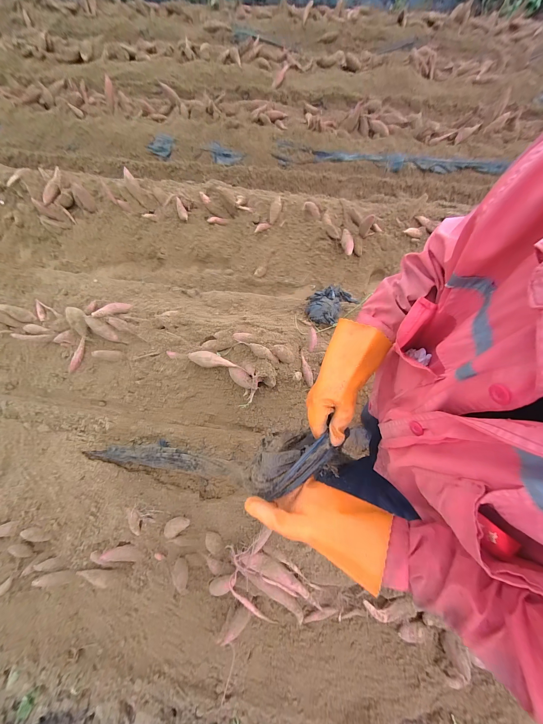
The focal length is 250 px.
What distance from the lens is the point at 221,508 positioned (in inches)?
40.11

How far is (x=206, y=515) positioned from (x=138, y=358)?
0.787 metres

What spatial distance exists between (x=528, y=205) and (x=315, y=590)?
3.791 ft

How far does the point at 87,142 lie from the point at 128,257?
1.081 m

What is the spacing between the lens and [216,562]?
958mm

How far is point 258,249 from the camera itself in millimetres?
1587

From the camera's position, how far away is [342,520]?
13.90 inches

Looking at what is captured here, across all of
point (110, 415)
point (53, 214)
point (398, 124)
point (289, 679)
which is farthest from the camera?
point (398, 124)

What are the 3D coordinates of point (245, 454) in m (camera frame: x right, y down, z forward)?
(-0.119, 0.422, 1.162)

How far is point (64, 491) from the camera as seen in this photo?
1047 millimetres

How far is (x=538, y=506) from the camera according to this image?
19.3 centimetres

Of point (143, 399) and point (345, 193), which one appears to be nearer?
point (143, 399)

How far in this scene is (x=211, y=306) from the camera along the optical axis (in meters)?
1.446

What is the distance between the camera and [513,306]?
0.223m

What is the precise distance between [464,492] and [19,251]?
241.7 centimetres

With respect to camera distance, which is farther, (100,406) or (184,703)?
(100,406)

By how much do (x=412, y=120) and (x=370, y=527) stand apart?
9.275 ft

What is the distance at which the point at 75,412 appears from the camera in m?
1.279

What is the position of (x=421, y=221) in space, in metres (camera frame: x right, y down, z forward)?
(0.935, -0.879, 1.591)

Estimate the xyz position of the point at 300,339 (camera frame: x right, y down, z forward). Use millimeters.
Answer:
(147, -114, 1292)

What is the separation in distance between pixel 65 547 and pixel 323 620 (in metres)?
1.013

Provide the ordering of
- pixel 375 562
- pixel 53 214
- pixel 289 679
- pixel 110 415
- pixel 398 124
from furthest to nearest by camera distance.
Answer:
pixel 398 124
pixel 53 214
pixel 110 415
pixel 289 679
pixel 375 562

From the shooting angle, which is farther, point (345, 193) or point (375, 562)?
point (345, 193)
